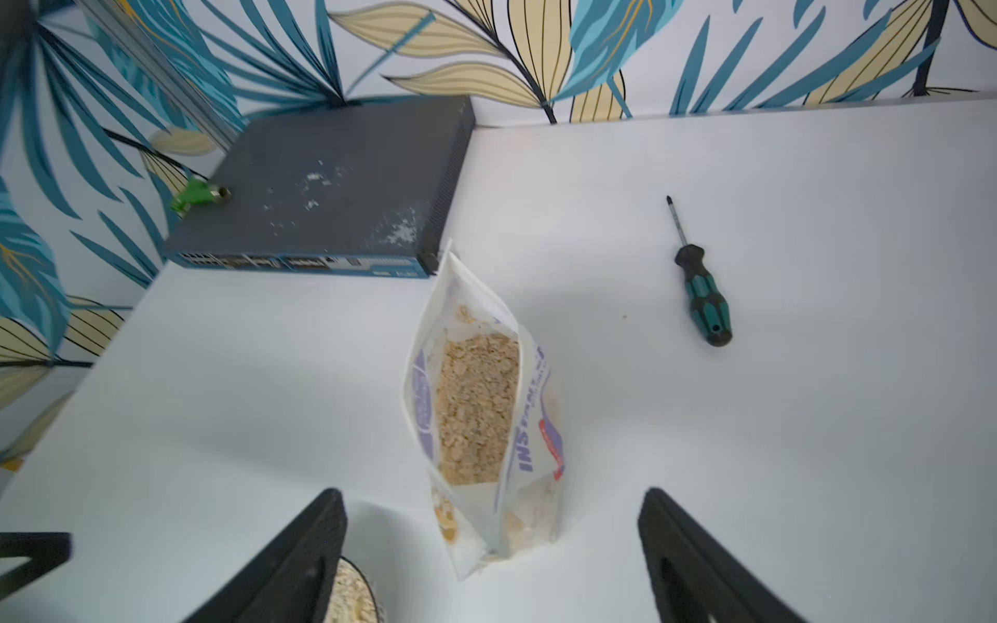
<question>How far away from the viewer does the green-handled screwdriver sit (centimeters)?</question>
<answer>Approx. 31.9 cm.</answer>
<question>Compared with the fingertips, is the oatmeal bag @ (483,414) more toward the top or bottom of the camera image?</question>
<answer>Top.</answer>
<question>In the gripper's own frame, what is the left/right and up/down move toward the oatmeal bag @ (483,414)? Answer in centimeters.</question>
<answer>0.6 cm to the left, 6.7 cm down.</answer>
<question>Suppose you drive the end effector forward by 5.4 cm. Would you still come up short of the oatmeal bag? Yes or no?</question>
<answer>Yes.</answer>
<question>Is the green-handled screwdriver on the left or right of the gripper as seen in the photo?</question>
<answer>Right.</answer>
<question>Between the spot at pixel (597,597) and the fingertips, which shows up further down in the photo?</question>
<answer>The spot at pixel (597,597).</answer>
